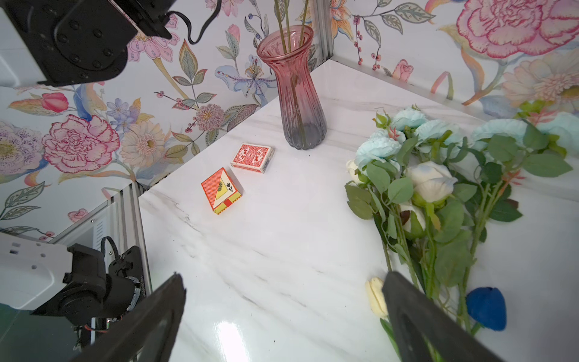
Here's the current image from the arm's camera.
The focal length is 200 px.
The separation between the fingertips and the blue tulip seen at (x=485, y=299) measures 29.1 cm.
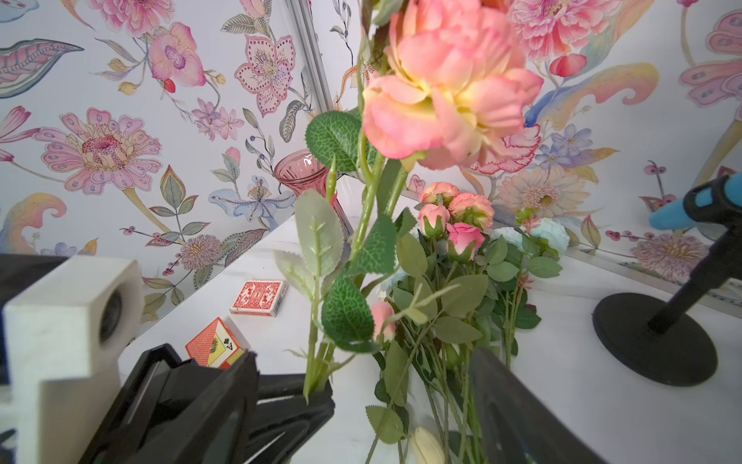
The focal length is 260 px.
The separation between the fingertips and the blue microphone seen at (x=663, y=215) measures 44.6 cm.
